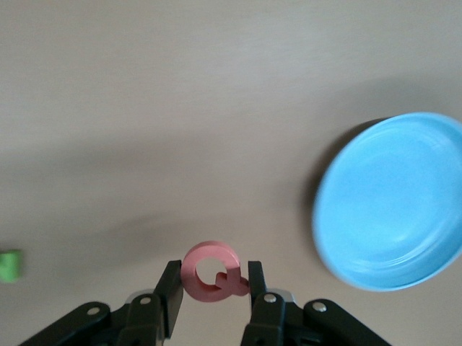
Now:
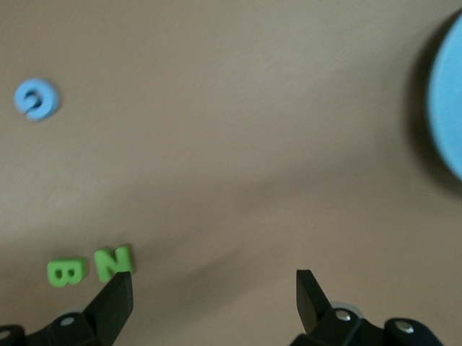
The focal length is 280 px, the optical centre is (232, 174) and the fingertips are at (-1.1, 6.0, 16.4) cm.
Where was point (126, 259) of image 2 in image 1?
[13, 266]
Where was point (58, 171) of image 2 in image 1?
out of view
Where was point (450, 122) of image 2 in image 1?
[332, 210]
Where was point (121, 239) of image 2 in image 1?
[12, 244]
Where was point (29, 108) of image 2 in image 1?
out of view
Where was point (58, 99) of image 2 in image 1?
out of view
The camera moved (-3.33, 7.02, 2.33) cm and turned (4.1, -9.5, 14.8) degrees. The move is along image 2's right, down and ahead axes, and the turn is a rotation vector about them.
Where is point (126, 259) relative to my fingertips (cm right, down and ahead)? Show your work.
In image 1: (13, 266)
Lens distortion: small
Corrected for the turn = (13, 266) rotated by (-4.1, 9.5, -14.8) degrees = (104, 322)
Parallax in y = 322 − 259 = 63 px
Pixels from centre = 322 − 174 = 148 px
Depth = (focal length × move down − pixels from centre × move ahead) ÷ parallax = (280 × 7.02 − 148 × 2.33) ÷ 63 = (1965.6 − 344.84) ÷ 63 = 1620.76 ÷ 63 = 25.7 cm
Right of the camera = (x − centre x) × depth ÷ focal length = (126 − 232) × 25.7 ÷ 280 = -9.7 cm
Down from the camera = (y − centre y) × depth ÷ focal length = (259 − 174) × 25.7 ÷ 280 = 7.8 cm
Offset = (right, down, depth) − fingertips = (-9.7, 7.8, 25.7) − (-1.1, 6.0, 16.4) = (-8.6, 1.8, 9.3) cm
Between the fingers? no
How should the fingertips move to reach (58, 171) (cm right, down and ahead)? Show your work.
In image 1: out of view, so can't triangulate
Estimated depth ≈ 25.6 cm
Right of the camera = (x − centre x) × depth ÷ focal length = (58 − 232) × 25.6 ÷ 280 = -15.9 cm
Down from the camera = (y − centre y) × depth ÷ focal length = (171 − 174) × 25.6 ÷ 280 = -0.3 cm
Offset = (right, down, depth) − fingertips = (-15.9, -0.3, 25.6) − (-1.1, 6.0, 16.4) = (-14.8, -6.3, 9.2) cm
Between the fingers? no
